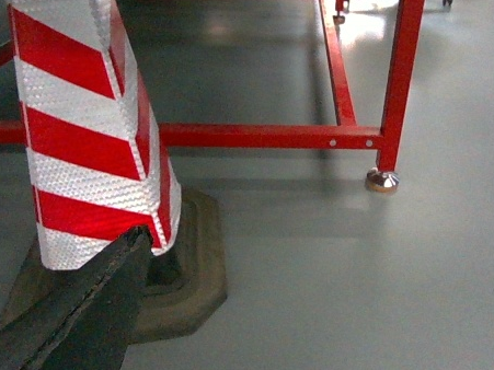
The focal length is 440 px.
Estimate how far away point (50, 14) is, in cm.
55.5
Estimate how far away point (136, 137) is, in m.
0.655
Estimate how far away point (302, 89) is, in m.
1.571
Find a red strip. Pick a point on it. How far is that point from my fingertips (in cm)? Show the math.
Where the fingertips would meet: at (324, 239), depth ≈ 10.1 cm
Red strip: at (48, 49), depth ≈ 57.0 cm
Forward = object depth − fingertip depth = 57.0 − 10.1 = 46.9 cm
Right of the fingertips ≈ -31.8 cm
Down from the fingertips ≈ -14.1 cm
Total distance = √(forward² + right² + down²) = √(46.9² + (-31.8)² + (-14.1)²) = 58.4 cm
